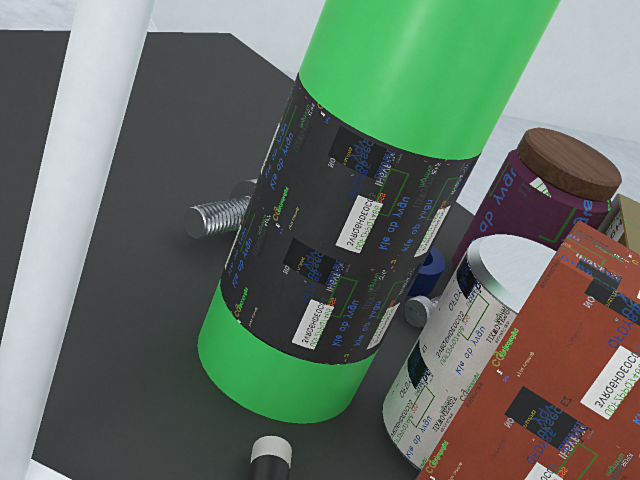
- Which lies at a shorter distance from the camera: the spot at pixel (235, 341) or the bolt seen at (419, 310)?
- The spot at pixel (235, 341).
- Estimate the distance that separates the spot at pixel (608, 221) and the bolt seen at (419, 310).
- Approx. 14.5 centimetres.
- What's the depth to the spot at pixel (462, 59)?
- Approx. 31.7 centimetres.
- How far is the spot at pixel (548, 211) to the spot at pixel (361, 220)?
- Approx. 22.0 centimetres.
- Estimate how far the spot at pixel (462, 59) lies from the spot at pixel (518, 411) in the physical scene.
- Approx. 13.1 centimetres.
